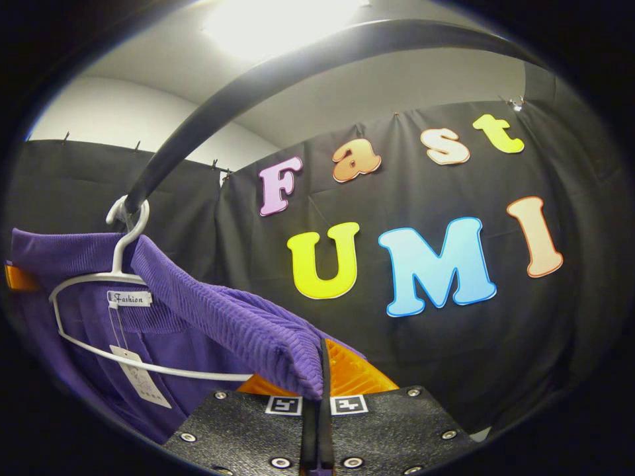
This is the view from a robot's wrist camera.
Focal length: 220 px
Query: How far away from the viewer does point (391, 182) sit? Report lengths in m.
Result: 0.764 metres
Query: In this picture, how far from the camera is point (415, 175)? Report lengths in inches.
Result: 27.8 inches
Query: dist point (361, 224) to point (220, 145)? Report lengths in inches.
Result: 85.7 inches
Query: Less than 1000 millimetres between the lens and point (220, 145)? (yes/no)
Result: no
